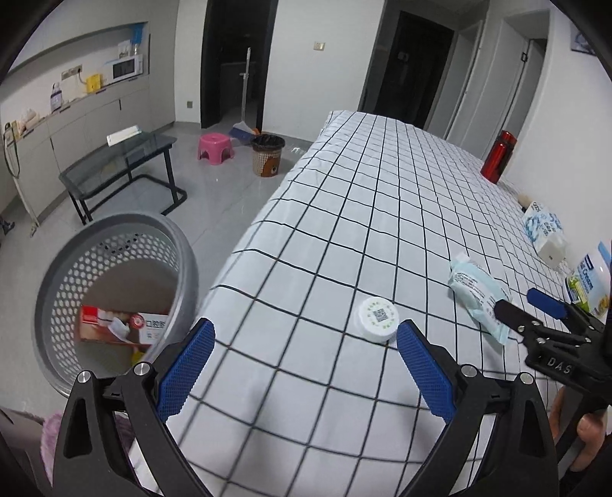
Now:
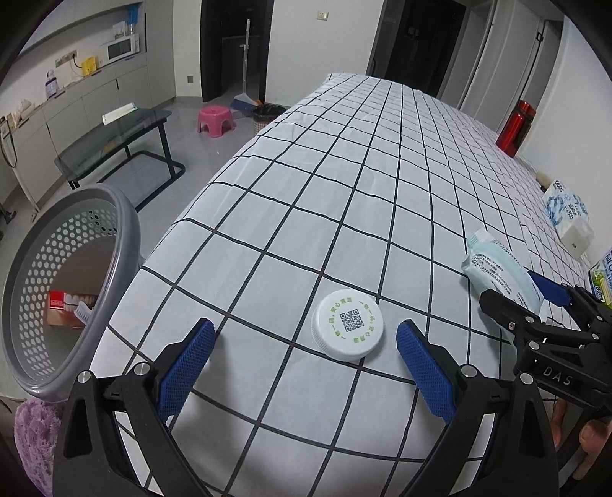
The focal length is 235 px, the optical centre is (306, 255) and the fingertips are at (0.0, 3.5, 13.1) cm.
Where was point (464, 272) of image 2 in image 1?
[450, 285]
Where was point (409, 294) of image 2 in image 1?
[412, 300]
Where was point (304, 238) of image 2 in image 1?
[341, 265]
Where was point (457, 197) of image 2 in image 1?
[444, 228]
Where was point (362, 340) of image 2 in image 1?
[388, 326]
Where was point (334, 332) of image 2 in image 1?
[371, 322]
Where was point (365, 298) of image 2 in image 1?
[386, 302]
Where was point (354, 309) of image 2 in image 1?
[381, 308]
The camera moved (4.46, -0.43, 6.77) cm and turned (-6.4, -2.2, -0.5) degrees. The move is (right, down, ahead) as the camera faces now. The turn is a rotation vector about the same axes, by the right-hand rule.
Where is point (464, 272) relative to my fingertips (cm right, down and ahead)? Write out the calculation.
Match in image 1: (450, 285)
Lens distortion: too large to triangulate
Estimated depth: about 14.9 cm
Right of the camera: about 12.0 cm
Down from the camera: about 1.2 cm
Offset = (right, down, depth) - fingertips = (12.0, 1.2, 14.9) - (0.0, 3.5, 13.1) = (12.0, -2.3, 1.8) cm
Between the fingers? no
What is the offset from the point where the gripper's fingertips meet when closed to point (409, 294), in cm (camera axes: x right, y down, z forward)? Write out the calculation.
Match in image 1: (412, 300)
Lens distortion: too large to triangulate
Estimated depth: about 14.3 cm
Right of the camera: about 6.8 cm
Down from the camera: about 2.6 cm
Offset = (right, down, depth) - fingertips = (6.8, 2.6, 14.3) - (0.0, 3.5, 13.1) = (6.8, -0.9, 1.2) cm
Between the fingers? no
